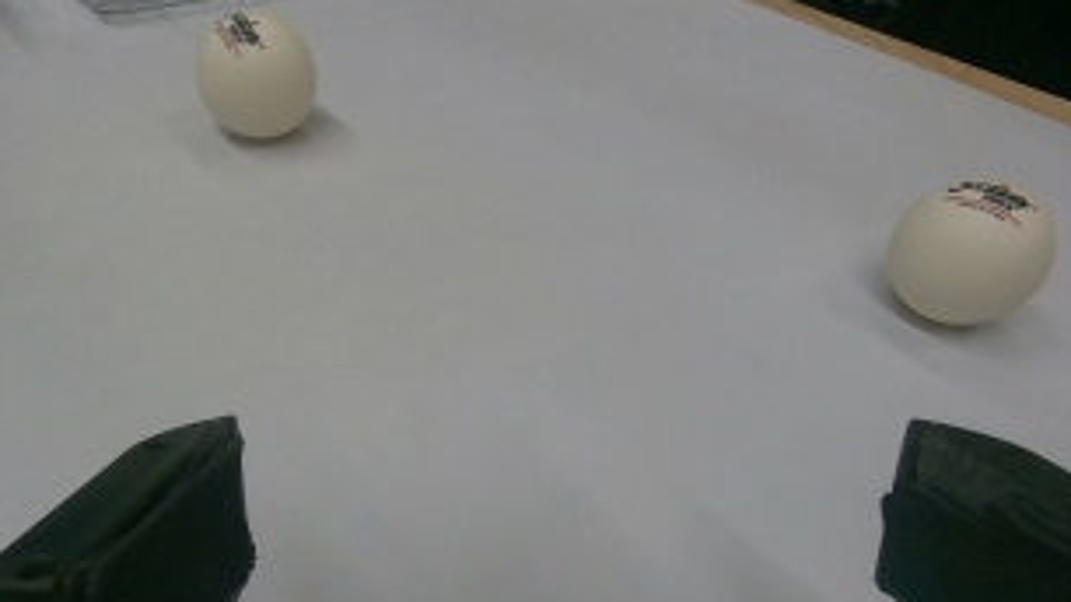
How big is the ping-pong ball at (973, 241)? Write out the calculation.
True span ≈ 3.7 cm
Opposite edges: (973, 183), (973, 323)
Span in the image = 323 - 183 = 140 px
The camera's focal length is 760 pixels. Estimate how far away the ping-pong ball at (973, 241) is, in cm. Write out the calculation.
Depth = focal length × true span / span in the image = 760 × 3.7 / 140 = 20.1 cm
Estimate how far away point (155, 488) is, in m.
0.07
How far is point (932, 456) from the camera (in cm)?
8.2
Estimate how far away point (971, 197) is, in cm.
19.9
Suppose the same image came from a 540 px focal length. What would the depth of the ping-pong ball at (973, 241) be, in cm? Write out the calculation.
Depth = focal length × true span / span in the image = 540 × 3.7 / 140 = 14.3 cm
